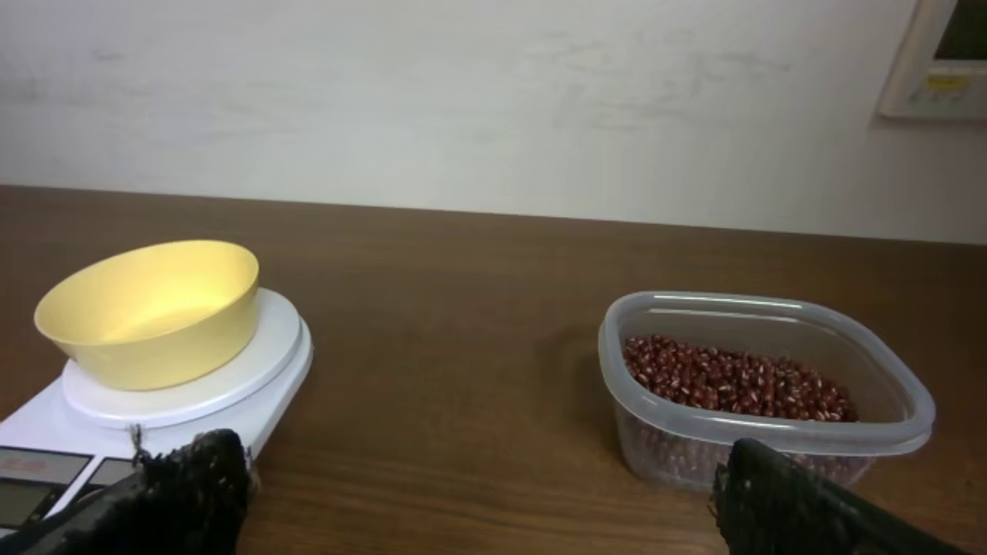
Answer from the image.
<question>In the image, should the yellow bowl at pixel (148, 316) move up or down to reach the white scale at pixel (67, 449)?</question>
<answer>Down</answer>
<question>What's the sideways direction that gets the gripper clear of the white scale at pixel (67, 449)?</question>
<answer>Right</answer>
<question>Which side of the frame should the yellow bowl at pixel (148, 316) be slid toward to align with the gripper?</question>
<answer>Right</answer>
